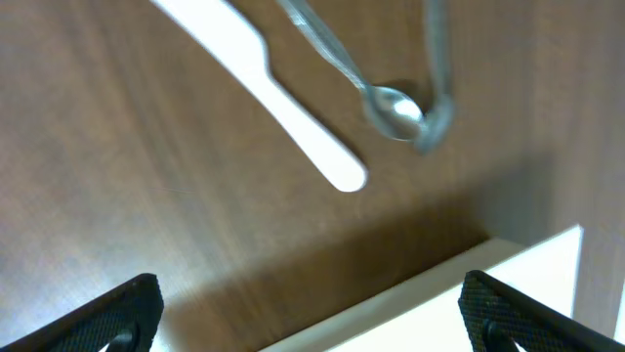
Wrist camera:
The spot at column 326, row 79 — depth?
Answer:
18.9 cm
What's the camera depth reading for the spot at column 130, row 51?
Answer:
15.5 cm
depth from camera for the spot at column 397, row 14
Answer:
18.9 cm
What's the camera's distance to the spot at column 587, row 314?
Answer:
37.8 cm
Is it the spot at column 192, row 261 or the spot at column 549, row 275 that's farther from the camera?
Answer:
the spot at column 549, row 275
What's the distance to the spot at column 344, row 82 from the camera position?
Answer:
19.3 cm
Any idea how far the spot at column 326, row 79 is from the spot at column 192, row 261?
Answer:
14.1 cm
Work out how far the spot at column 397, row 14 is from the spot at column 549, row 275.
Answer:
22.6 cm
